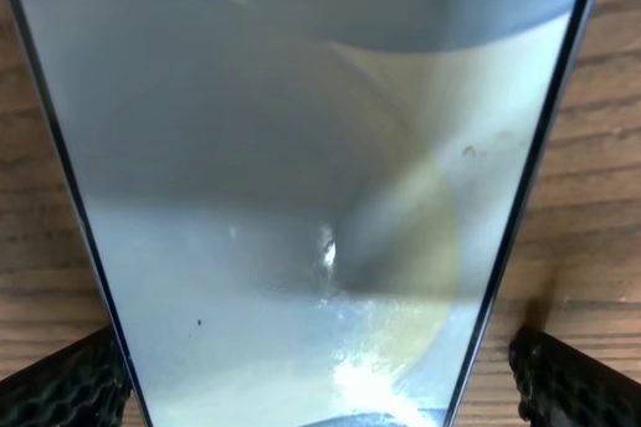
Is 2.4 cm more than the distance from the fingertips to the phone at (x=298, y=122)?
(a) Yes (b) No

b

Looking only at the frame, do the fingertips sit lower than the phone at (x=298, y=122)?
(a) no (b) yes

b

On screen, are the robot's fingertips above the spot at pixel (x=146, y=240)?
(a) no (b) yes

a

